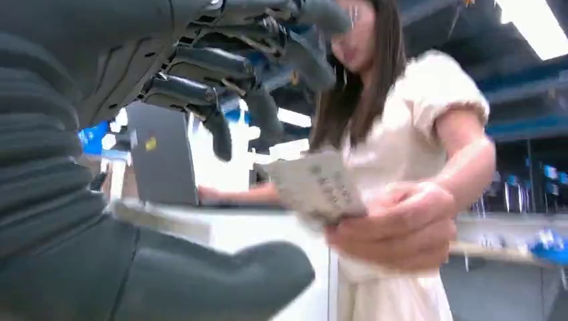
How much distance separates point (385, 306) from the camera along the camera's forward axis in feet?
1.382

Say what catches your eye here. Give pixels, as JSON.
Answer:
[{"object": "card", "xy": [315, 187]}]

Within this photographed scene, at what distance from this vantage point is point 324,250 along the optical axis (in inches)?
16.48

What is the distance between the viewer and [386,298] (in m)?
0.424
